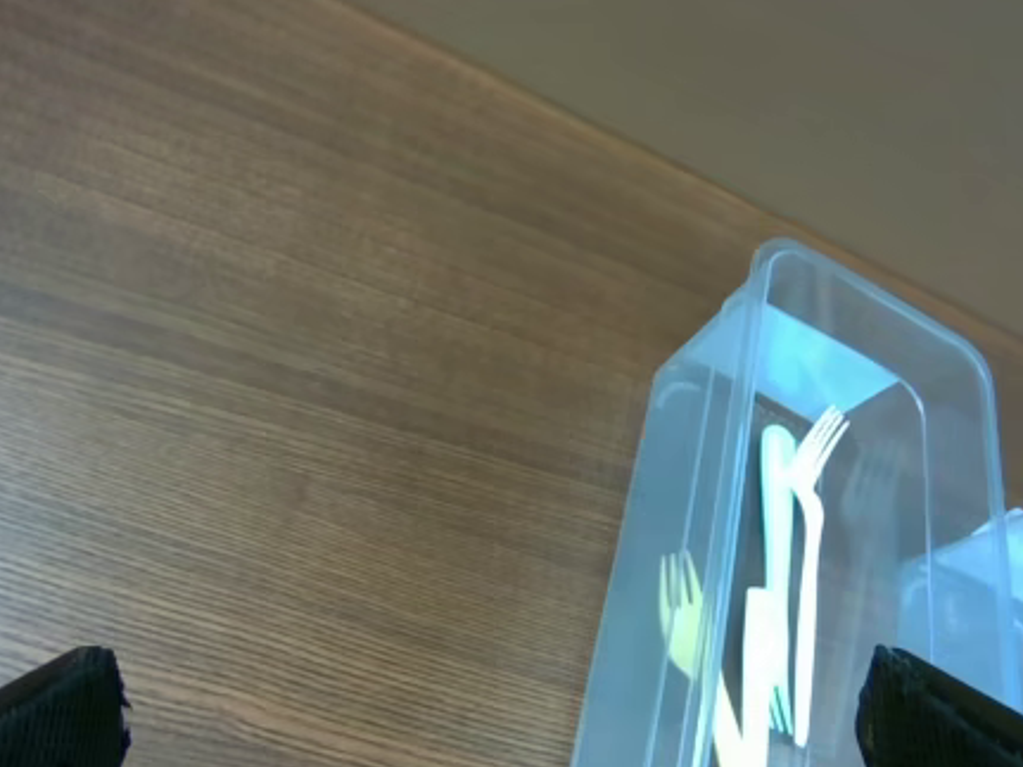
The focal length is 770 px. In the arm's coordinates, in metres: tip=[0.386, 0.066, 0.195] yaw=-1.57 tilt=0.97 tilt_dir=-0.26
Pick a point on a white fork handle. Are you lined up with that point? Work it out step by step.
White fork handle: pixel (808, 504)
Where the gripper would land if lowered vertically: (278, 759)
Gap right in the image: about 0.250 m
Gap up in the image: about 0.128 m
Image right, in the arm's axes = (cos(yaw), sin(yaw)) = (cos(-1.57), sin(-1.57)) = (0.001, -1.000)
Image up, in the arm's axes = (-sin(yaw), cos(yaw)) = (1.000, 0.001)
Move = gap right * image right + gap up * image up = 0.250 * (0.001, -1.000) + 0.128 * (1.000, 0.001) = (0.128, -0.250) m
Target = tip + move = (0.386, 0.066) + (0.128, -0.250) = (0.514, -0.184) m
Distance to move = sqrt(0.128^2 + (-0.250)^2) = 0.281 m
Lined up (within 0.02 m)? 0.281 >= 0.02, so no
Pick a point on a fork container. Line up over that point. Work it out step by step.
Fork container: pixel (812, 343)
Where the gripper would land if lowered vertically: (278, 759)
Gap right in the image: about 0.220 m
Gap up in the image: about 0.188 m
Image right, in the arm's axes = (cos(yaw), sin(yaw)) = (cos(-1.57), sin(-1.57)) = (0.001, -1.000)
Image up, in the arm's axes = (-sin(yaw), cos(yaw)) = (1.000, 0.001)
Move = gap right * image right + gap up * image up = 0.220 * (0.001, -1.000) + 0.188 * (1.000, 0.001) = (0.188, -0.220) m
Target = tip + move = (0.386, 0.066) + (0.188, -0.220) = (0.574, -0.154) m
Distance to move = sqrt(0.188^2 + (-0.220)^2) = 0.289 m
Already lined up (within 0.02 m)? 0.289 >= 0.02, so no
